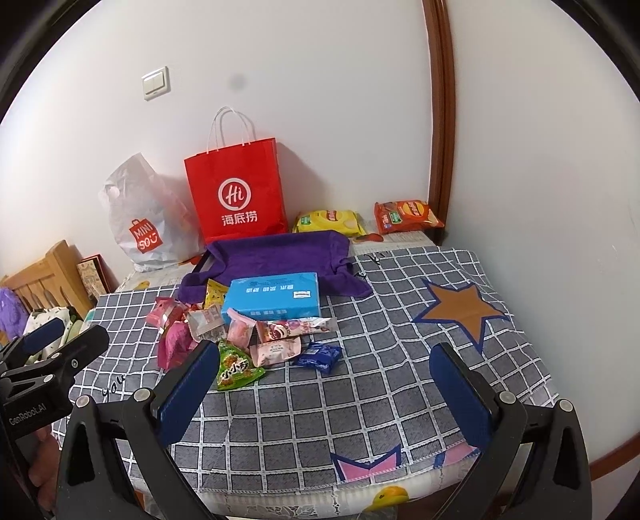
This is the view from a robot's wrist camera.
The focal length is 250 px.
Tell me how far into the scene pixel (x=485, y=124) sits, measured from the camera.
Maybe 16.4 inches.

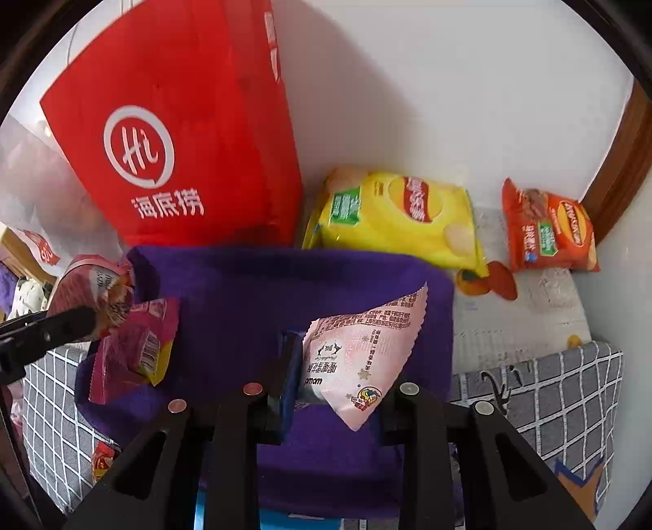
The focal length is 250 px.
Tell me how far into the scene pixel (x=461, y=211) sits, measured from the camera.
Maybe 9.4 inches.

